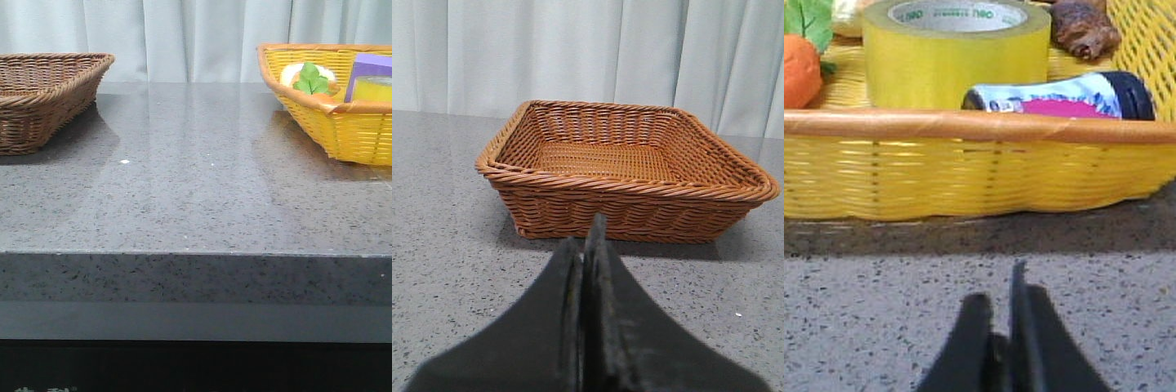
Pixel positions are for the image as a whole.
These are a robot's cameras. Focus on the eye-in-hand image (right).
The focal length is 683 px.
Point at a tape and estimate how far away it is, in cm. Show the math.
Location: (954, 49)
Opposite edges: (864, 52), (1050, 52)
Size in the image = 1050 - 864 = 186 px
Real size ~ 10.6 cm
Depth = focal length * real size / size in the image = 683 * 10.6 / 186 = 38.9 cm
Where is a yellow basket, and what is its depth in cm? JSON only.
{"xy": [915, 167], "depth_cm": 26.1}
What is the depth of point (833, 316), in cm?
24.7
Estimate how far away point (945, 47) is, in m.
0.357
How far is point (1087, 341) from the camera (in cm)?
23.5
